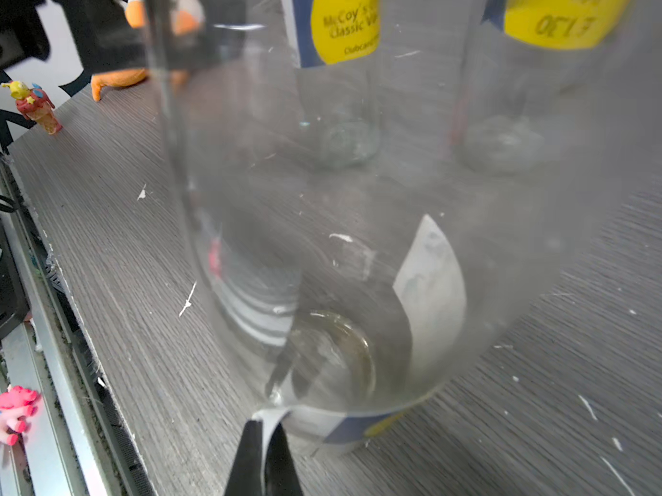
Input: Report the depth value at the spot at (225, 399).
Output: 176 millimeters
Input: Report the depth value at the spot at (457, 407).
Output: 163 millimeters
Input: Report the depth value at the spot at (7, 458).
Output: 168 millimeters
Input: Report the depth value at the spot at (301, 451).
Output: 159 millimeters
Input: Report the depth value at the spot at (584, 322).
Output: 177 millimeters
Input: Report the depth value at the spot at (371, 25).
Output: 176 millimeters
